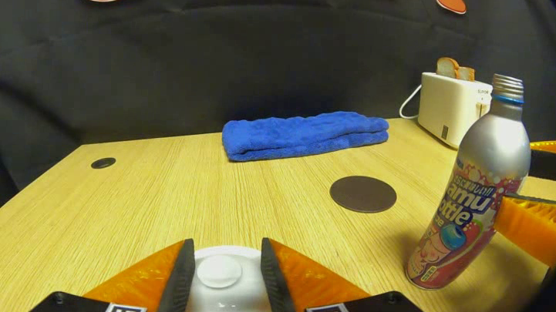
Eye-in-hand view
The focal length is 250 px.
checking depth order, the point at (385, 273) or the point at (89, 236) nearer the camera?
point at (385, 273)

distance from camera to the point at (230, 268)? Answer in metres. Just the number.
0.135

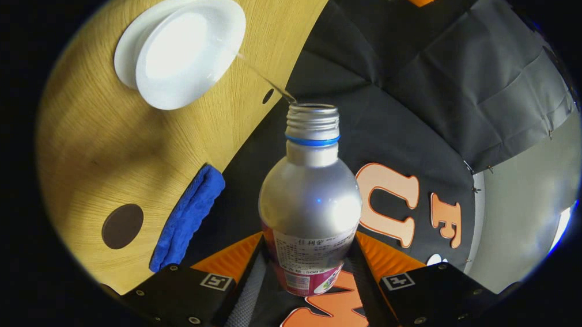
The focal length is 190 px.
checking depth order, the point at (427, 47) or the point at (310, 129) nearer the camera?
point at (310, 129)

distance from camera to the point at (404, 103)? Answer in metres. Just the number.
0.701

